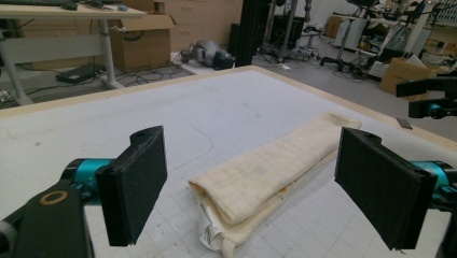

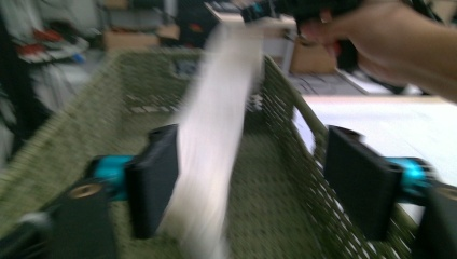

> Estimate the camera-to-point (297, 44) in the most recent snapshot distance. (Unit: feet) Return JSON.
{"answer_ft": 7.6}
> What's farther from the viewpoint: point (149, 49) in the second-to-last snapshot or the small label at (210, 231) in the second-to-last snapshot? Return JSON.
{"answer": "point (149, 49) in the second-to-last snapshot"}
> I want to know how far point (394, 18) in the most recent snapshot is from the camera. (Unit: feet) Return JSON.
{"answer_ft": 0.7}
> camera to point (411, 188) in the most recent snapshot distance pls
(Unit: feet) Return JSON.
{"answer_ft": 0.2}
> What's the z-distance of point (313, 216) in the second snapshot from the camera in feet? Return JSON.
{"answer_ft": 0.9}
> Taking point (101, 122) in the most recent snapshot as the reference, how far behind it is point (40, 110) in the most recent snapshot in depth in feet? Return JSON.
{"answer_ft": 2.5}
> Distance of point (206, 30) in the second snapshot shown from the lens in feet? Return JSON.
{"answer_ft": 8.4}
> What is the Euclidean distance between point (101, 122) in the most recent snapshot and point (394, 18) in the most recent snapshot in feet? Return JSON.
{"answer_ft": 1.1}
